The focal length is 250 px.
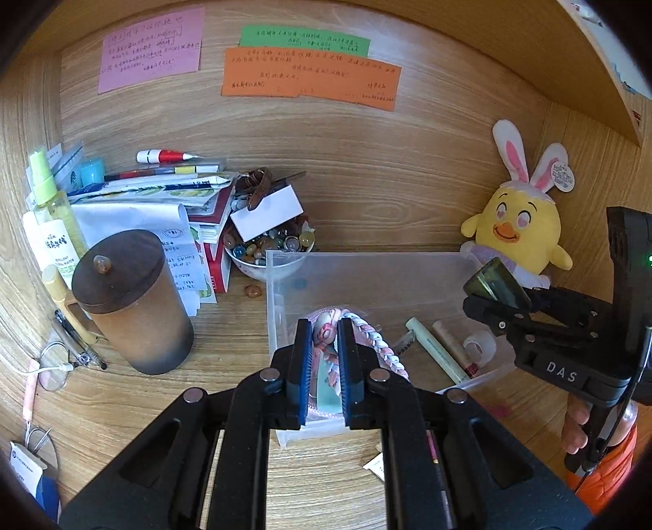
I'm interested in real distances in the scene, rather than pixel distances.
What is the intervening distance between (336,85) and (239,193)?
170 mm

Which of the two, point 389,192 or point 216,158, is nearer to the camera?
point 216,158

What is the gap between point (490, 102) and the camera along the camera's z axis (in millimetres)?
261

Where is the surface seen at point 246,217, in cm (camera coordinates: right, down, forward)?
(-8.2, -4.9, 24.9)

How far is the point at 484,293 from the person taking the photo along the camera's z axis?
6.17 inches

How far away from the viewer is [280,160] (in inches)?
11.38

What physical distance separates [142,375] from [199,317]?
9.6cm

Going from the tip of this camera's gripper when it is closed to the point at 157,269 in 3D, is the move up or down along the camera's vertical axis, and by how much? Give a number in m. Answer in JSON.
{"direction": "up", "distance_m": 0.031}

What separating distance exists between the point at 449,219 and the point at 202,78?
429 millimetres

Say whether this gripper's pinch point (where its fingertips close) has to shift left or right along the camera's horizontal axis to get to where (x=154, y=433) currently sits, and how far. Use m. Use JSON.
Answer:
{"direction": "left", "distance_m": 0.047}

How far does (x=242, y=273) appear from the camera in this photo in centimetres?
31.2

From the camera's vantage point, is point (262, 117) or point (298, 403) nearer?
point (298, 403)

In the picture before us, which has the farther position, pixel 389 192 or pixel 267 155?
pixel 389 192

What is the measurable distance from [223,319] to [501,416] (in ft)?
1.091

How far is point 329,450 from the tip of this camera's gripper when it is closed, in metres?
0.127

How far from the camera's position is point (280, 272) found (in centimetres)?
25.5

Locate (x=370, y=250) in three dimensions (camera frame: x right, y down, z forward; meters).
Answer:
(0.073, -0.022, 0.402)

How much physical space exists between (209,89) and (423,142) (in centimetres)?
28.6

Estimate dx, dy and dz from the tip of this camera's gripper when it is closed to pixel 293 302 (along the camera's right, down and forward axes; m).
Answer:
(-0.037, 0.009, 0.149)

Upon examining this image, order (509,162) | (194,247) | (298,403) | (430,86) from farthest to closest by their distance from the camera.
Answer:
1. (509,162)
2. (430,86)
3. (194,247)
4. (298,403)

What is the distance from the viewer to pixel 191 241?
8.10 inches

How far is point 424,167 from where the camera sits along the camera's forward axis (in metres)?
0.329

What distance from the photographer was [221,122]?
0.242 meters

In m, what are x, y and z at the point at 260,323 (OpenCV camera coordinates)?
(-0.071, 0.065, 0.261)

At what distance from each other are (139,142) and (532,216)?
54.2 centimetres

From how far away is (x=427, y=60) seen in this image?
22.1cm

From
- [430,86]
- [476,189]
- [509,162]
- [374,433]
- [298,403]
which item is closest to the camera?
[298,403]
